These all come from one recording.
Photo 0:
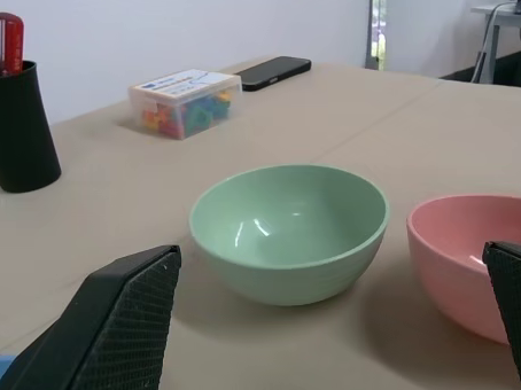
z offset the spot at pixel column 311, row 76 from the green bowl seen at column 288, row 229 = 44.5 centimetres
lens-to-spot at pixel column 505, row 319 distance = 9.1 centimetres
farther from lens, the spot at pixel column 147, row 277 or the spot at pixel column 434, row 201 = the spot at pixel column 434, row 201
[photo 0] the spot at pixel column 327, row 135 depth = 56.0 centimetres
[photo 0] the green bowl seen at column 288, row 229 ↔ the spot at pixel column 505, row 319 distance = 27.0 centimetres
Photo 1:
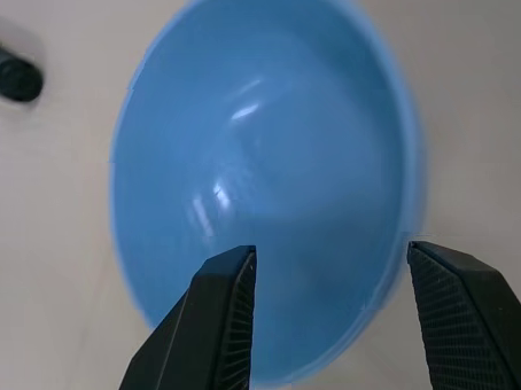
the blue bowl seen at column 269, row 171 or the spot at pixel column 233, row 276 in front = the spot at pixel column 233, row 276
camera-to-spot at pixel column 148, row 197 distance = 20.4 centimetres
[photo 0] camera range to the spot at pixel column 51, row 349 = 6.2 centimetres
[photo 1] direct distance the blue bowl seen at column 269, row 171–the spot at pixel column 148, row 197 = 5.5 centimetres
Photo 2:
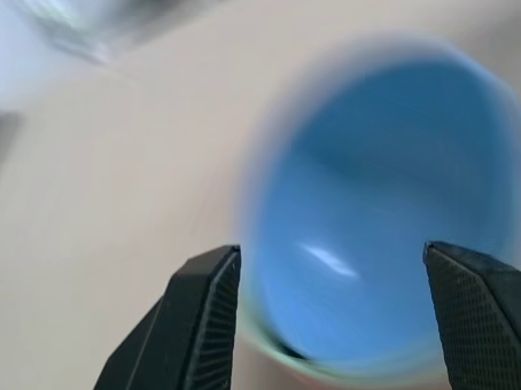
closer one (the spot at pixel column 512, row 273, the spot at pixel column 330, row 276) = the spot at pixel column 512, row 273
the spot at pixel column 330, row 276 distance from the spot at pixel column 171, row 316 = 16.3 centimetres
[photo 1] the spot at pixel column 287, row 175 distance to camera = 19.0 centimetres
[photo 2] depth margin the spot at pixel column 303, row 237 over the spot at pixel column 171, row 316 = 16.0 centimetres
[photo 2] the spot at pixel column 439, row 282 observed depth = 9.0 centimetres
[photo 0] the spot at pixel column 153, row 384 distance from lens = 8.3 centimetres
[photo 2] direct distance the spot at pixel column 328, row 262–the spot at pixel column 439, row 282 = 13.8 centimetres
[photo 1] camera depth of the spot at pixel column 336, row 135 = 17.4 centimetres
